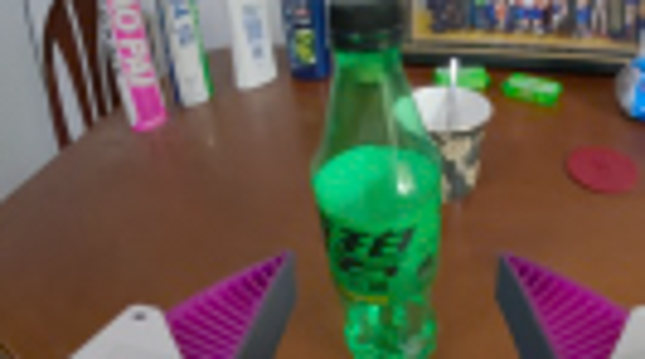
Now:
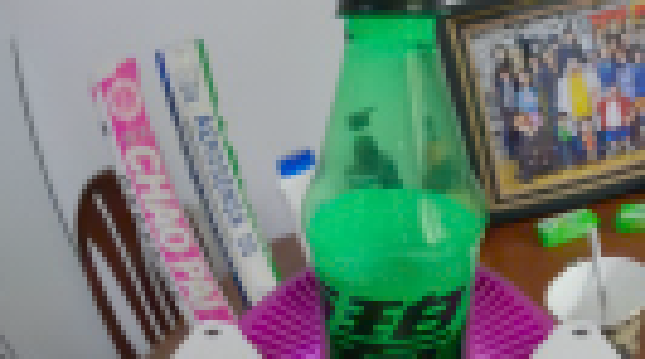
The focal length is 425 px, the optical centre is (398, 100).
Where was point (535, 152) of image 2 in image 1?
[450, 8]
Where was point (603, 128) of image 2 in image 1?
[517, 4]
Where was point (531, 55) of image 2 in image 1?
out of view
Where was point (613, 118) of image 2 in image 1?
out of view
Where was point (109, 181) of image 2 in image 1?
out of view
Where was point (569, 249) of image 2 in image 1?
hidden
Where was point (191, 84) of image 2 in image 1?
out of view
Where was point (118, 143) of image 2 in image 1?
out of view
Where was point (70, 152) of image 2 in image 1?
out of view
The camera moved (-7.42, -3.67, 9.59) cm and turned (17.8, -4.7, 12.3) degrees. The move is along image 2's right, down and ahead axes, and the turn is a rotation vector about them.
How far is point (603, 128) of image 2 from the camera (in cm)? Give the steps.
In image 1: (517, 4)
Lens distortion: too large to triangulate
Estimated depth ≈ 60.5 cm
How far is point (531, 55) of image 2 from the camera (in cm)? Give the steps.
In image 1: out of view, so can't triangulate
Estimated depth ≈ 63.2 cm
